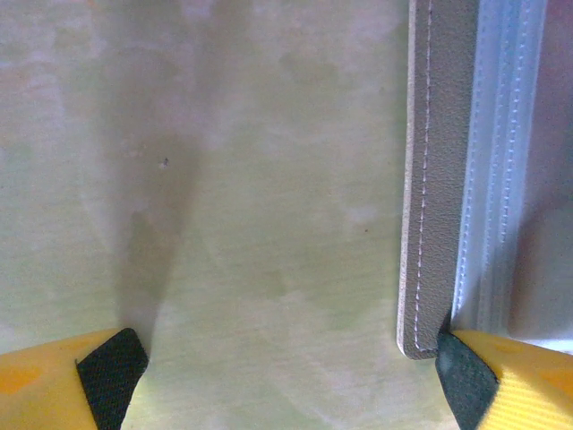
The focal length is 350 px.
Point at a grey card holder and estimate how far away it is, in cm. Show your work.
Location: (442, 24)
Opposite edges: (405, 177), (464, 180)
Apparent size = √((464 − 405)² + (180 − 177)²) = 59 px
Real size ≈ 1.3 cm
Depth = focal length × real size ÷ apparent size = 350 × 1.3 ÷ 59 = 7.7 cm
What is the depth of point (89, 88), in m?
0.08
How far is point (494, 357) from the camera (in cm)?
7.2
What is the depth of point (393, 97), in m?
0.08
